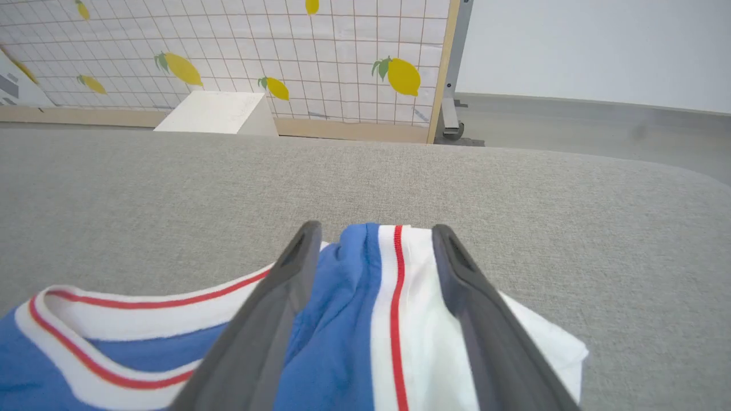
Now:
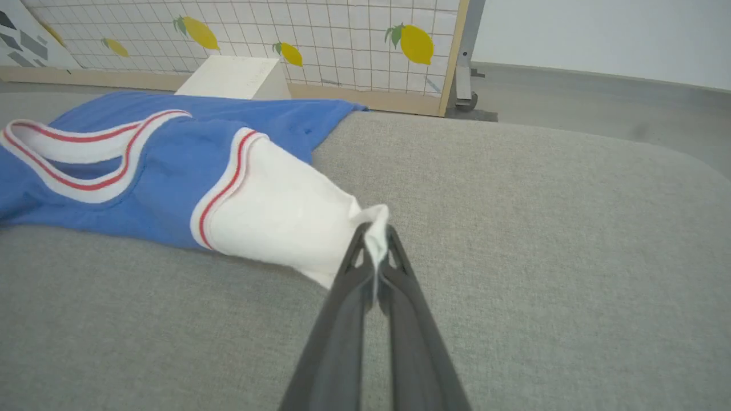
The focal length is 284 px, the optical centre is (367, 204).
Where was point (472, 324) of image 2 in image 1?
hidden
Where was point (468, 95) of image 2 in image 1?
[455, 124]
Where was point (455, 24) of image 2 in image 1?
[441, 57]
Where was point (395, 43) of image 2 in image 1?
[382, 76]
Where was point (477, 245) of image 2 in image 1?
[520, 286]
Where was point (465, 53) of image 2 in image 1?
[449, 85]
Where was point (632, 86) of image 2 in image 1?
[608, 111]
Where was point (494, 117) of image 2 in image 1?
[483, 145]
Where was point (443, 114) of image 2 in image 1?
[432, 143]
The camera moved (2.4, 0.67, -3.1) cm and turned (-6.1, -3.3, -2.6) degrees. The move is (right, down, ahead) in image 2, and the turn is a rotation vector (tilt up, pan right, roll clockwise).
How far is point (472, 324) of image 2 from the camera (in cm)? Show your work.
Match in image 1: hidden, so can't triangulate
Depth by eye ~ 17.5 cm
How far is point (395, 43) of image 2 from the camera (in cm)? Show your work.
Match in image 1: (382, 76)
Lens distortion: small
Without the rotation = (382, 76) rotated by (6.1, 3.3, 2.6) degrees = (407, 38)
Shift in x = 407 - 395 = 12 px
Pixels from centre = 407 - 367 = 40 px
Depth = (focal length * move right - pixels from centre * move ahead) / shift = (284 * 2.4 - 40 * (-3.1)) / 12 = (681.6 - (-124)) / 12 = 805.6 / 12 = 67.1 cm
